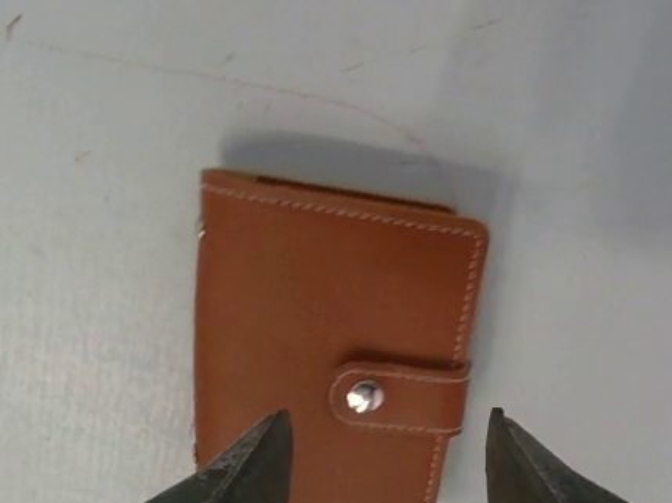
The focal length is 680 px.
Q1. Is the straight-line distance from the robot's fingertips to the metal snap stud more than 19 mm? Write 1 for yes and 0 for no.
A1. 1

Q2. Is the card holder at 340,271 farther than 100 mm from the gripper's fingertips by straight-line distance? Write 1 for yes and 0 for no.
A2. 0

